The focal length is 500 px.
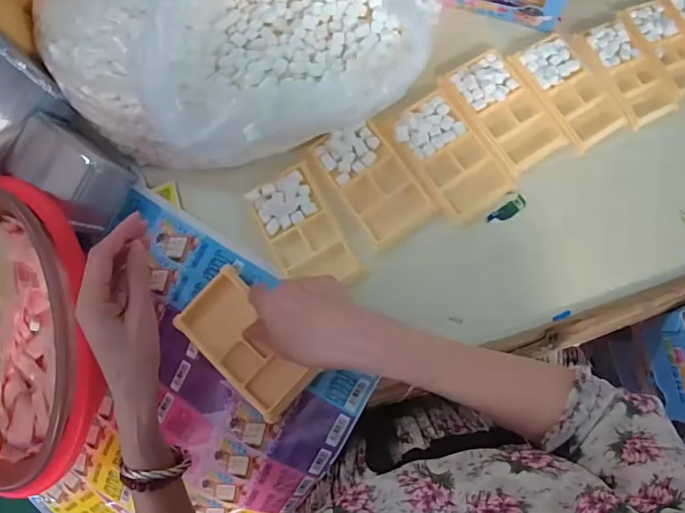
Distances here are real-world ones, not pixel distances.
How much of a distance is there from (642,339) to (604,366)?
190 mm

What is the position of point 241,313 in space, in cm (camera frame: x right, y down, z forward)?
(-9.7, 5.3, 46.2)

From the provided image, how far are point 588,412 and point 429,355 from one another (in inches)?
5.01

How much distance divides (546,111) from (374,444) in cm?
38.7

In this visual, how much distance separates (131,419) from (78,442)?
0.419 ft

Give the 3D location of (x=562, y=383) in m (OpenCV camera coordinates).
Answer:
(0.159, 0.094, 0.327)

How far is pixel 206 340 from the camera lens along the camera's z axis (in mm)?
458

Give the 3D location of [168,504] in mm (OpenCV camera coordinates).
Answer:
(-143, 187, 333)

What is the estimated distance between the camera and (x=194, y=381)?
0.487m

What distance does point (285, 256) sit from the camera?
498 mm

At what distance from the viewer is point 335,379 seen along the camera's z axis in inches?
18.62

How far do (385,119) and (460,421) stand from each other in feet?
1.030

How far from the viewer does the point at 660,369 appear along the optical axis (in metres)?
0.487

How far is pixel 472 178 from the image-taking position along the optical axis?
1.590ft

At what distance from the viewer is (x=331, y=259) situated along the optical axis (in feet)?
1.614

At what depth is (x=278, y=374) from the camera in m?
0.445

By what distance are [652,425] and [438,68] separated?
0.420 meters

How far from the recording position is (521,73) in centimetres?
48.9
